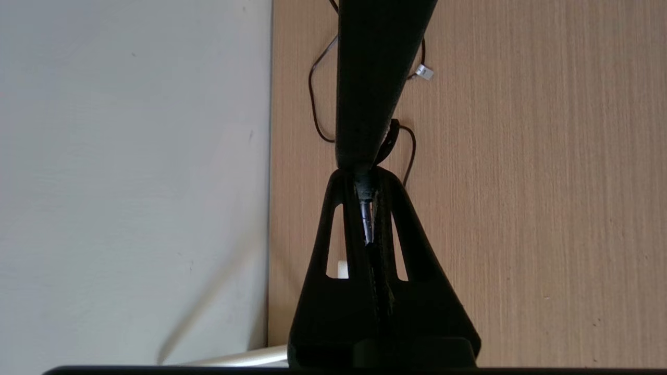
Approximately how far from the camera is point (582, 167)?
0.269 m

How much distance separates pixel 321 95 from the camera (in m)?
0.414

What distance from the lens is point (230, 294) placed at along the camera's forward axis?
397 mm

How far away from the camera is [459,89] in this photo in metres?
0.324

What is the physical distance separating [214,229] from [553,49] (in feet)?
1.221

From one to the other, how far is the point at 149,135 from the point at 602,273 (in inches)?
15.87

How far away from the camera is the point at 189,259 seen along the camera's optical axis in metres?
0.352

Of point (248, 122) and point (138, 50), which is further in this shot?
point (248, 122)

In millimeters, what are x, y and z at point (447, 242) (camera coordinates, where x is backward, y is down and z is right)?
(-322, 48, 108)

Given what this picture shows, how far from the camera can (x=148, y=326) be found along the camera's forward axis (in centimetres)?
31.4

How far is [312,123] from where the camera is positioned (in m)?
0.419

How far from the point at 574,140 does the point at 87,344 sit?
1.405 ft

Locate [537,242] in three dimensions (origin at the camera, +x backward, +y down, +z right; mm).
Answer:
(-283, 42, 171)

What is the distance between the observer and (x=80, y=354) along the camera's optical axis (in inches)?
10.55

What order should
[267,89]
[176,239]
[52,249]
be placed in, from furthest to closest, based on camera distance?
[267,89] → [176,239] → [52,249]

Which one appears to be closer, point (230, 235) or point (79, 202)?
point (79, 202)

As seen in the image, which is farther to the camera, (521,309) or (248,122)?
(248,122)

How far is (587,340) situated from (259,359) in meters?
0.295

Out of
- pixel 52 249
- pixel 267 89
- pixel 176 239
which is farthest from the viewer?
pixel 267 89

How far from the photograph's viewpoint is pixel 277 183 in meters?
0.443

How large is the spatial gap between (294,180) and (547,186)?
0.893 ft

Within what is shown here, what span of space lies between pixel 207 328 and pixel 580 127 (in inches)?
15.95

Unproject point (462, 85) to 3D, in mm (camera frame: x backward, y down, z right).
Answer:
(-323, -102, 123)
